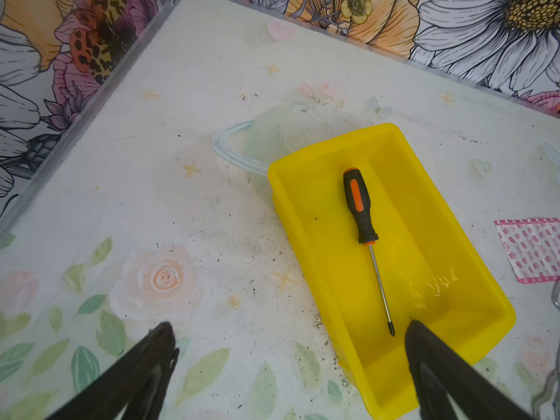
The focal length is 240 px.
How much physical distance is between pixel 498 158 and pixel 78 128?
690 mm

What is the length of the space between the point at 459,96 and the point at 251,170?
1.377 feet

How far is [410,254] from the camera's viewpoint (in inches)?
12.36

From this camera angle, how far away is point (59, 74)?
343mm

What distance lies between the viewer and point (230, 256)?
0.970 feet

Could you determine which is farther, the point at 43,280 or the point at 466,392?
the point at 43,280

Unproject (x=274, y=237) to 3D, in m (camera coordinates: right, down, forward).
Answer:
(-0.007, 0.033, 0.308)

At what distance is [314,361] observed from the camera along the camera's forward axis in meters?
0.265

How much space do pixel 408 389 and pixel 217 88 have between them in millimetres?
435

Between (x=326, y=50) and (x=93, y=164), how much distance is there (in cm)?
42.0

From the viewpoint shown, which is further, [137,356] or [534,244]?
[534,244]

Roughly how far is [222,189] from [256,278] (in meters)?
0.120

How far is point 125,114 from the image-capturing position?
351 mm

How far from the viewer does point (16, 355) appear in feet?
0.824

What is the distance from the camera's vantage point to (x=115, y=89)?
36.5 centimetres

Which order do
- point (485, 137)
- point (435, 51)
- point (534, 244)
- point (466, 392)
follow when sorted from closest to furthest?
point (466, 392) < point (534, 244) < point (485, 137) < point (435, 51)

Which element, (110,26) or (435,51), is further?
(435,51)

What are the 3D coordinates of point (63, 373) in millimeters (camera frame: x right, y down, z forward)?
(-212, 151, 249)

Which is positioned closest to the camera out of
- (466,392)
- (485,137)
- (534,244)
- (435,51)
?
(466,392)

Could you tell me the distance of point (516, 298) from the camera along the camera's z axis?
308mm

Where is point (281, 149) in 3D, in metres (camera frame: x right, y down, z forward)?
(0.002, -0.086, 0.353)

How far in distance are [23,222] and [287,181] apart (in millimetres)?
314

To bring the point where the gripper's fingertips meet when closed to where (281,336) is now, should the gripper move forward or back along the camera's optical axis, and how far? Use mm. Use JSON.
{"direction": "forward", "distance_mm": 175}

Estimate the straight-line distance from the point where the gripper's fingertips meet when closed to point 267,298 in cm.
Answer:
19.5

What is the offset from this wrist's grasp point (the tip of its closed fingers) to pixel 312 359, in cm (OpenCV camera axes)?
(3.2, 10.7, 17.0)

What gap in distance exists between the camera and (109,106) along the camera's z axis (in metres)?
0.353

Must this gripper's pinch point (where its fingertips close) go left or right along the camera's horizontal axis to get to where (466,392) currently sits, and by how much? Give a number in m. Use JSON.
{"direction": "right", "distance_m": 0.046}
